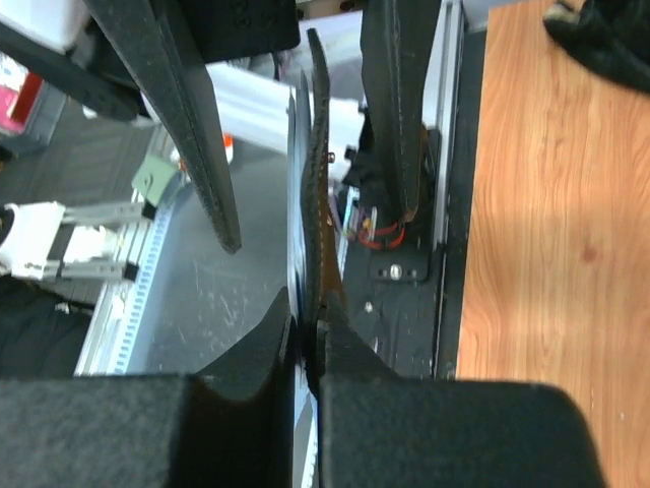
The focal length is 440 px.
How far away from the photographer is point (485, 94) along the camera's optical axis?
528mm

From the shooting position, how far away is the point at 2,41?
0.357 m

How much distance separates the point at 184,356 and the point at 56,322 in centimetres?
36.4

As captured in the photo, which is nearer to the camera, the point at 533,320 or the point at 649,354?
the point at 649,354

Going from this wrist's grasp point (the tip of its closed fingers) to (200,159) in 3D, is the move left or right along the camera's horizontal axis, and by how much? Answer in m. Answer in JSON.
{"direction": "left", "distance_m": 0.032}

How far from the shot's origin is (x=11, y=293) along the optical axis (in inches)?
34.34

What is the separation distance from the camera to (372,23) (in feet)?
0.447

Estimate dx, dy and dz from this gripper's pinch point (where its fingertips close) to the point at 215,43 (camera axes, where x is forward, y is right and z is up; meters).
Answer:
(0.006, -0.035, 0.090)

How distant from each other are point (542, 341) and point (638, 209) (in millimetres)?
153

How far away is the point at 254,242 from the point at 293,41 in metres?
0.476

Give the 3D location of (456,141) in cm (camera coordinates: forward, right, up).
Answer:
(54.5, 16.5, 12.8)

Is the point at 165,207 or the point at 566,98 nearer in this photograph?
the point at 566,98

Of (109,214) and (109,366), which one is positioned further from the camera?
(109,214)

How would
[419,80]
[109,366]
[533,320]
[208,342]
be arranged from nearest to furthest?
1. [419,80]
2. [533,320]
3. [208,342]
4. [109,366]

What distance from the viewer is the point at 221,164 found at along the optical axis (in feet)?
0.447

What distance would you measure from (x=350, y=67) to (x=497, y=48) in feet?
0.696

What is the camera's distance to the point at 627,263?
1.288 ft

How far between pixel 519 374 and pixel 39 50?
0.504 metres

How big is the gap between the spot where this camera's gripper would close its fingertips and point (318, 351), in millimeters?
60

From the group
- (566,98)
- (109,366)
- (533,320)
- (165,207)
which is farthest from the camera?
(165,207)

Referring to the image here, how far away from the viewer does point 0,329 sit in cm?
82.2

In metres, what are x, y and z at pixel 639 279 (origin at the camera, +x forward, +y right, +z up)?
(0.384, 0.281, -0.031)

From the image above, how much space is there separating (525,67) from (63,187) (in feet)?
9.394

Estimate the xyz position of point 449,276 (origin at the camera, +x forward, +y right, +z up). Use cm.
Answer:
(47.9, 13.7, -3.5)

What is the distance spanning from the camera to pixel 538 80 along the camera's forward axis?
1.642 feet

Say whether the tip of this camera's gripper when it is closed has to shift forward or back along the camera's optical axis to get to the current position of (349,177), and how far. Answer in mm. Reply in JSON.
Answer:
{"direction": "forward", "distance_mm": 266}

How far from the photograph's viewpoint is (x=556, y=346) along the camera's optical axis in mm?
397
